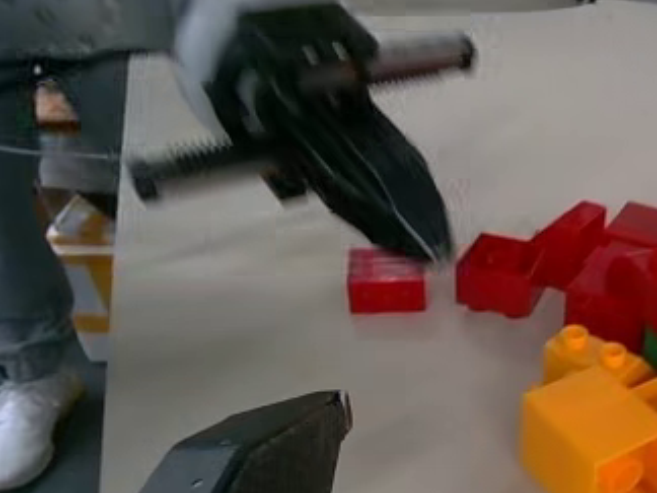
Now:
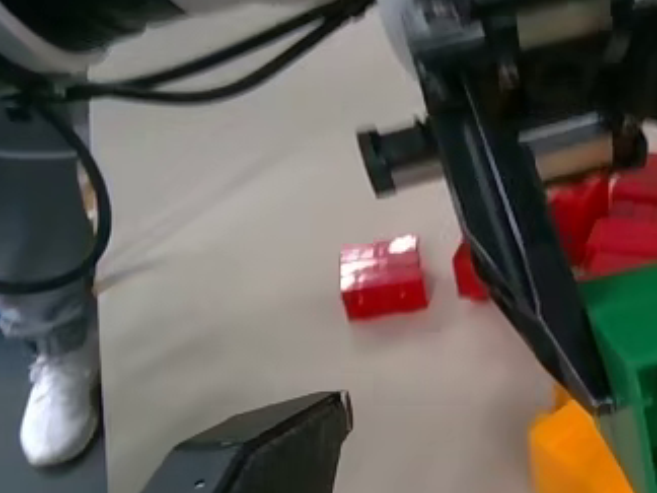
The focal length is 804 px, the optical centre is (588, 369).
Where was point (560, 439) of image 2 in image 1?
[544, 413]
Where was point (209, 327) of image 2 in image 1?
[221, 310]
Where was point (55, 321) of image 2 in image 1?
[26, 342]
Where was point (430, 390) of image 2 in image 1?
[424, 379]
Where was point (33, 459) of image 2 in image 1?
out of view
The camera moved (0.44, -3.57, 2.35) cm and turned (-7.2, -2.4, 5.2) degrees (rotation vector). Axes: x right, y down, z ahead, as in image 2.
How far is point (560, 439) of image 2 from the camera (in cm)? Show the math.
In image 1: (544, 413)
Lens distortion: small
Corrected for the turn = (544, 413) rotated by (7.2, 2.4, -5.2) degrees = (577, 314)
Shift in y = 314 - 439 = -125 px
Pixels from centre = 314 - 369 = -55 px
Depth = (focal length * move down - pixels from centre * move ahead) / shift = (804 * (-3.57) - (-55) * 2.35) / (-125) = (-2870.28 - (-129.25)) / (-125) = -2741.03 / (-125) = 21.9 cm
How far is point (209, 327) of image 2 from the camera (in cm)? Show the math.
In image 1: (221, 310)
Lens distortion: small
Corrected for the turn = (221, 310) rotated by (7.2, 2.4, -5.2) degrees = (248, 241)
Shift in y = 241 - 327 = -86 px
Pixels from centre = 241 - 369 = -128 px
Depth = (focal length * move down - pixels from centre * move ahead) / shift = (804 * (-3.57) - (-128) * 2.35) / (-86) = (-2870.28 - (-300.8)) / (-86) = -2569.48 / (-86) = 29.9 cm
